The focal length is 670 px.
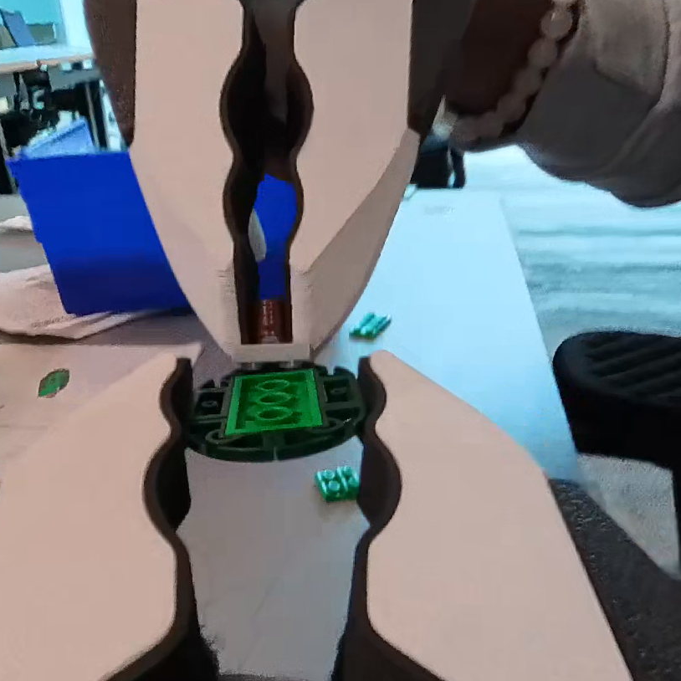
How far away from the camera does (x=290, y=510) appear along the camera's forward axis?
0.261 meters

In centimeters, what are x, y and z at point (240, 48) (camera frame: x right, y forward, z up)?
(-2.4, 15.7, 6.4)

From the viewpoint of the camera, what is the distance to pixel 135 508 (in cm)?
8.4

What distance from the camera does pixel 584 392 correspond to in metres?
0.434

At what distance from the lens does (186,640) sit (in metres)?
0.068

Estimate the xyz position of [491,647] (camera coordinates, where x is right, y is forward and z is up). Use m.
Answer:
(0.015, 0.070, -0.032)

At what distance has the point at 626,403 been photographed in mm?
421

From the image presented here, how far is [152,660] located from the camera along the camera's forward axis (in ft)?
0.213

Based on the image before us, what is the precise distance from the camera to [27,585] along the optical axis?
72 millimetres

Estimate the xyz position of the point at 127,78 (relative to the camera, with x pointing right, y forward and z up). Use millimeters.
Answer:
(-50, 156, 59)

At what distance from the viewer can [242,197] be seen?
0.155 metres

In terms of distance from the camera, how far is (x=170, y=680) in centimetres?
6.6
